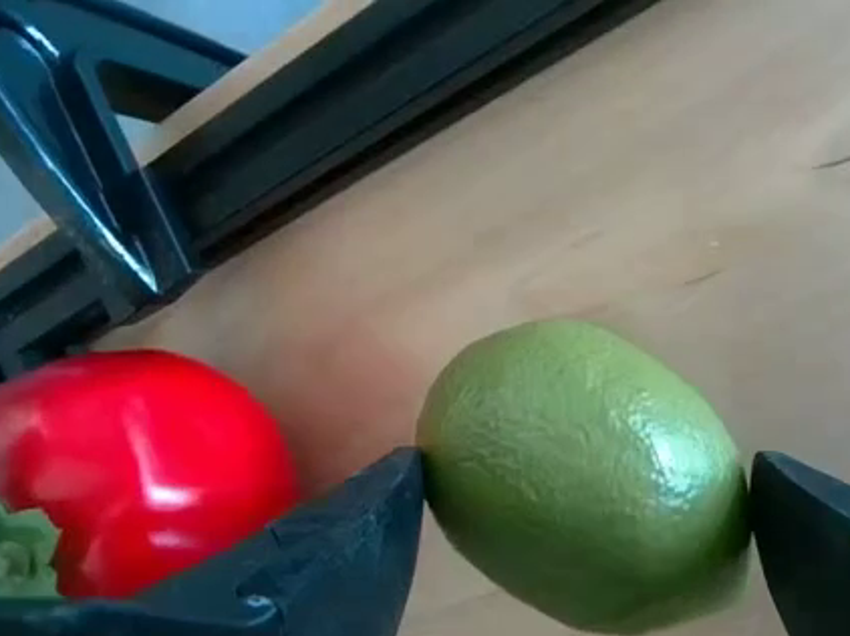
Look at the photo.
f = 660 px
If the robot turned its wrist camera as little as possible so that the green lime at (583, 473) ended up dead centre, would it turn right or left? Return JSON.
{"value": "right"}
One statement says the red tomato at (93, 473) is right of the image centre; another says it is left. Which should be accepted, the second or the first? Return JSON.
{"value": "the second"}
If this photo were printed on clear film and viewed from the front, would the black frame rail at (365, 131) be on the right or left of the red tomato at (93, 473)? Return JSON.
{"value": "right"}
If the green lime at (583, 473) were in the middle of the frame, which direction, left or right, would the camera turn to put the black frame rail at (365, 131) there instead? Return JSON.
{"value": "left"}
